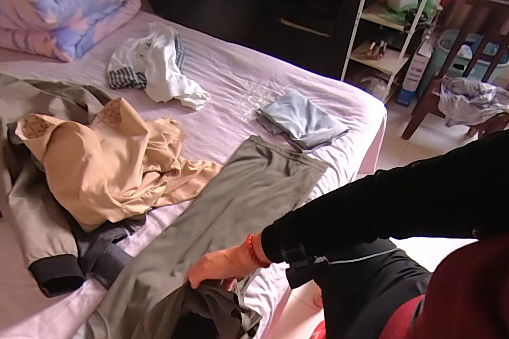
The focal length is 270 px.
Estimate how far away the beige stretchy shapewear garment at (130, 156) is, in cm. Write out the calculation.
Endpoints: (15, 128), (220, 168)
Physical size ≈ 50.0 cm
Size in pixels = √((220 − 15)² + (168 − 128)²) = 209 px
Distance from the camera = focal length × physical size ÷ size in pixels = 270 × 50.0 ÷ 209 = 64.6 cm
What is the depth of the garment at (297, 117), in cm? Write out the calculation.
Endpoints: (256, 111), (348, 130)
Physical size ≈ 29.9 cm
Size in pixels = √((348 − 256)² + (130 − 111)²) = 94 px
Distance from the camera = focal length × physical size ÷ size in pixels = 270 × 29.9 ÷ 94 = 85.9 cm
